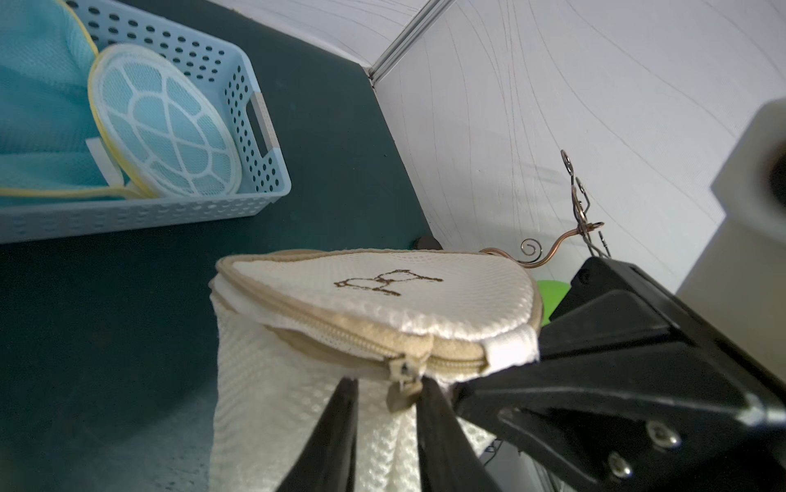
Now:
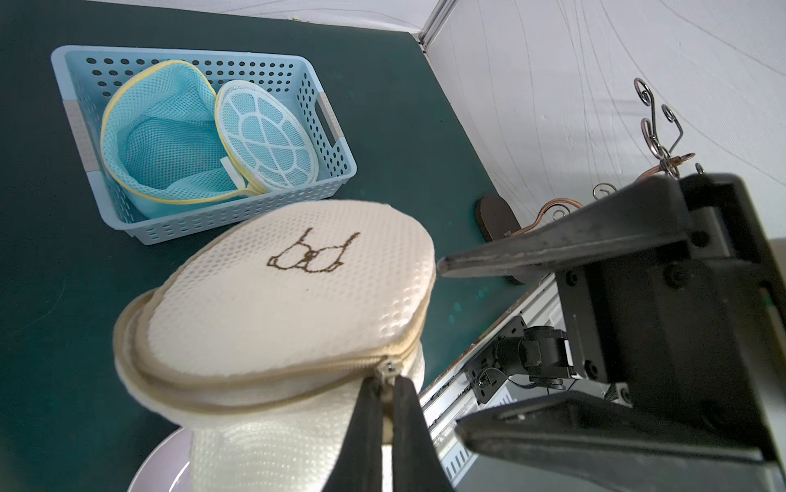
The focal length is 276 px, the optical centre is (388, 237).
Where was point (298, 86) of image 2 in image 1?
[228, 79]
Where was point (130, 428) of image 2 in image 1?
out of view
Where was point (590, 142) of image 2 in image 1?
[516, 200]
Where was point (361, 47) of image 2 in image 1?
[309, 63]
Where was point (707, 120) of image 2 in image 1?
[605, 196]
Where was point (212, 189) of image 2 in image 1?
[63, 180]
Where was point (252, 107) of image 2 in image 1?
[157, 86]
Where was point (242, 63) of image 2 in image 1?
[151, 28]
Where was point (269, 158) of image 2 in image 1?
[171, 154]
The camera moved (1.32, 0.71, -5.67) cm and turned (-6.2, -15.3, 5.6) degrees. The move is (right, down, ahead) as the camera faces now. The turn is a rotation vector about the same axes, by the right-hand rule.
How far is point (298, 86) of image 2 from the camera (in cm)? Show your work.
In image 1: (228, 79)
Lens distortion: small, but non-square pixels can throw off triangulation
Depth by eye ≈ 47.9 cm
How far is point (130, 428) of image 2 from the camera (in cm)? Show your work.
In image 1: out of view, so can't triangulate
Depth by eye ≈ 28.9 cm
